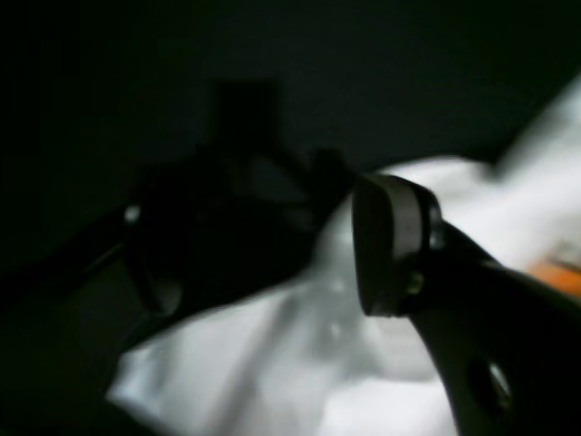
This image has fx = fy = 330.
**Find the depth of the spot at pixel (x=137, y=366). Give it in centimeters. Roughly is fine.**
23 centimeters, roughly.

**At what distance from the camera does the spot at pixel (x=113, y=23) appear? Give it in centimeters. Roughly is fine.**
About 20 centimeters from the camera.

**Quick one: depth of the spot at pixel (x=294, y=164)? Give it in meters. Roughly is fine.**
It's about 0.18 meters away.

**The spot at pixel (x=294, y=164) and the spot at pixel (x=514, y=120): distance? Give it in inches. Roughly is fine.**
The distance is about 4 inches.

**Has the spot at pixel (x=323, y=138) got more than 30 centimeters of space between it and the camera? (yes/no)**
No.

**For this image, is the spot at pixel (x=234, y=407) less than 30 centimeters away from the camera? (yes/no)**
Yes.

